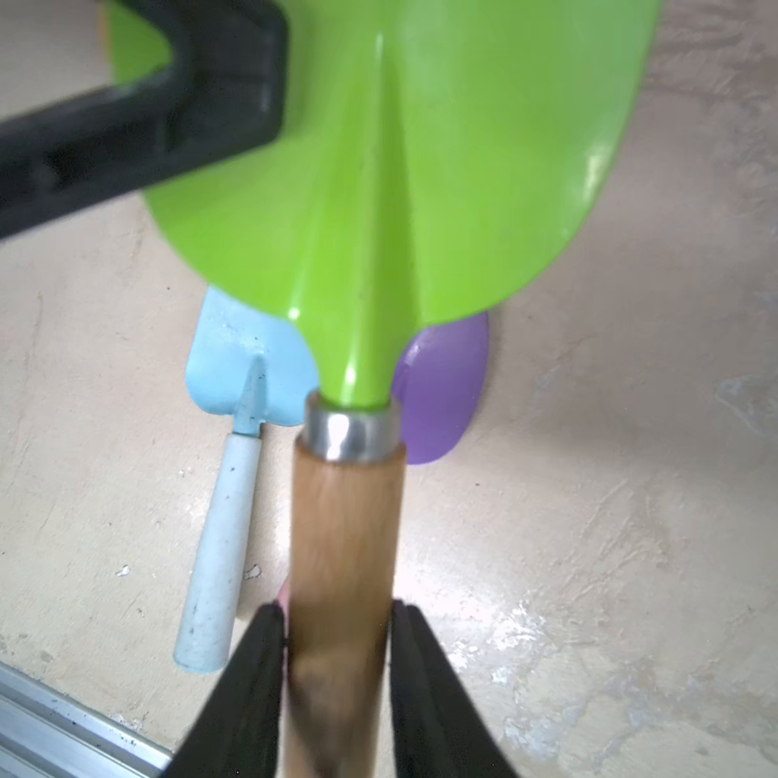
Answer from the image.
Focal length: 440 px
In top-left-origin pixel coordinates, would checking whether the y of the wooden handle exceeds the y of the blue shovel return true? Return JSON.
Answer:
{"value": "yes"}
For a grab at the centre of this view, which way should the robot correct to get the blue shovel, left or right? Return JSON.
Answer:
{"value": "left"}
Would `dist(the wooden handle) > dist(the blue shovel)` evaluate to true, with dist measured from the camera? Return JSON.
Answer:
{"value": "no"}
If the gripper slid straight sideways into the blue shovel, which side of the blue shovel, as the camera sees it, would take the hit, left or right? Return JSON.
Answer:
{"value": "right"}
